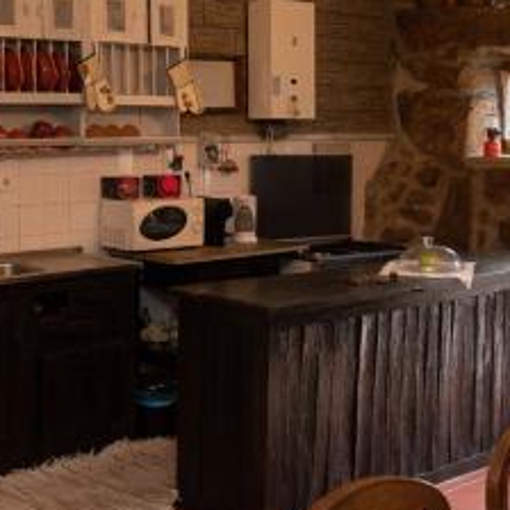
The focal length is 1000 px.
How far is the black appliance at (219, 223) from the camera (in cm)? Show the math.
Edge pixels: (218, 197), (218, 245)
Physical size ≈ 26.9 cm
Size in pixels = 245 - 197 = 48 px
Depth = focal length × physical size / size in pixels = 1000 × 26.9 / 48 = 560.4 cm
